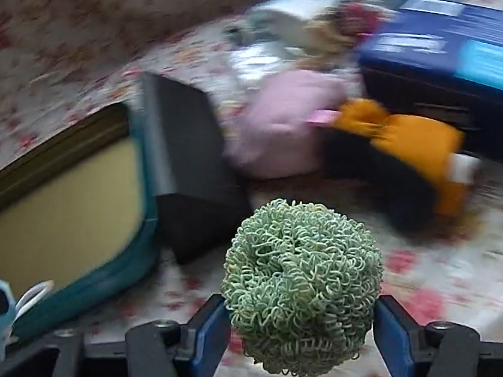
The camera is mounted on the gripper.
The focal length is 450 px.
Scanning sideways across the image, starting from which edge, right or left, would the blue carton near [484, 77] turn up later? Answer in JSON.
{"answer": "left"}
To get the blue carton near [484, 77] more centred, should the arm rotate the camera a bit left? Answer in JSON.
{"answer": "no"}
